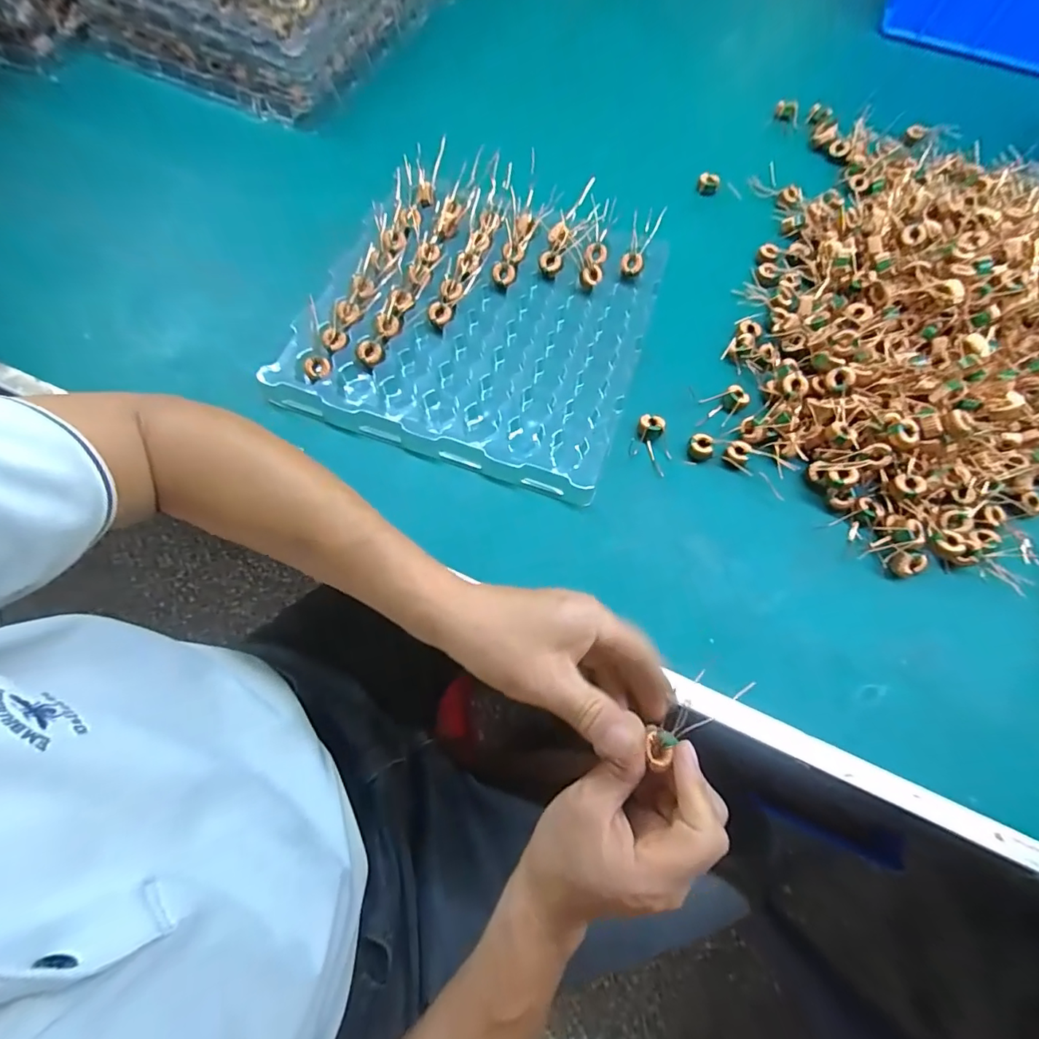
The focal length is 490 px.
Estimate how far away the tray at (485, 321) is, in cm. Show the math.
Endpoints: (256, 373), (596, 487)
True span ≈ 32.7 cm
Span in pixels = √((596 - 256)² + (487 - 373)²) = 359 px
Distance = focal length · true span / span in pixels = 490 · 32.7 / 359 = 44.6 cm
